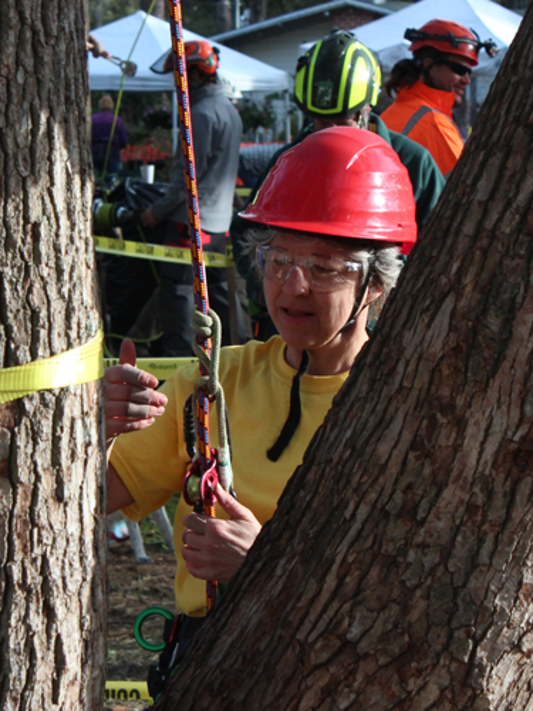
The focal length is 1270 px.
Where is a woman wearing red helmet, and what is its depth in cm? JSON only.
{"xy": [289, 374], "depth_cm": 215.0}
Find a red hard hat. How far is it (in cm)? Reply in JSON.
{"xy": [340, 189], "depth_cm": 213.0}
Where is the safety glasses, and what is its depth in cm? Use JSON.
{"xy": [309, 266], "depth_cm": 210.5}
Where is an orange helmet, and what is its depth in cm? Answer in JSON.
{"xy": [449, 40], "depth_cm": 358.2}
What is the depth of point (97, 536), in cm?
170.4
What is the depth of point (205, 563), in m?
1.921
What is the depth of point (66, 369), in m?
1.657
